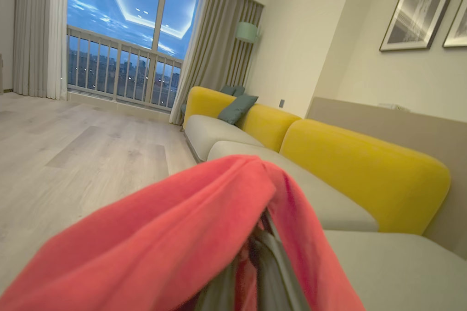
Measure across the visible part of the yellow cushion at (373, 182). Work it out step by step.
True size ≈ 115.6 cm
Opposite edges: (280, 151), (440, 205)
Size in the image = sqrt((440 - 280)^2 + (205 - 151)^2) = 169 px
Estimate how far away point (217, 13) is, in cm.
350.2
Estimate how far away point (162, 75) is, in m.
3.89
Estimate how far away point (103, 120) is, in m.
2.78
